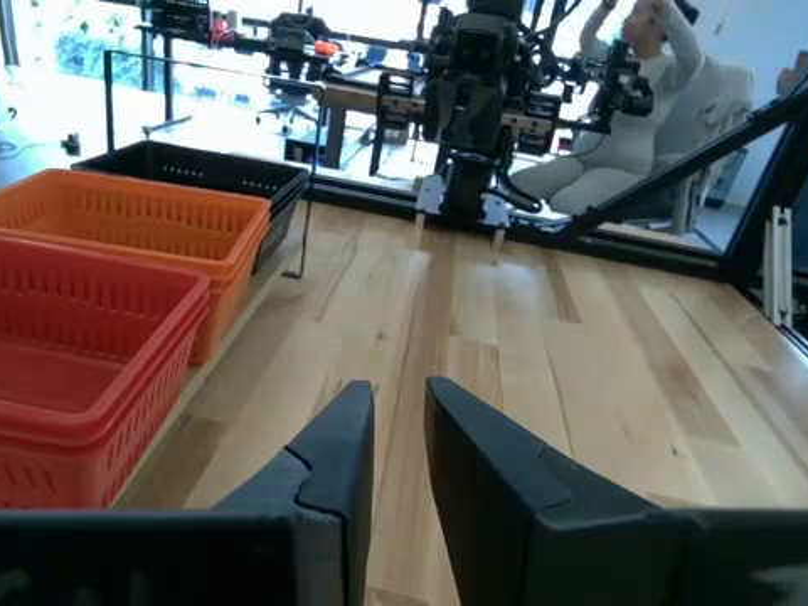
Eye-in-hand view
Which horizontal and vertical shift centers the end effector on the black basket at 152,160?
182 mm left, then 14 mm up
From the tips of the fingers, how far forward along the approach axis is the red basket at 51,327?
about 170 mm
Sideways adjustment for the red basket at 51,327?
168 mm left
What about the orange basket at 194,228, within 640 mm of the jaw tips?
yes
Moving forward 200 mm along where it's aimed, does the hand stay short of the black basket at 152,160?
yes
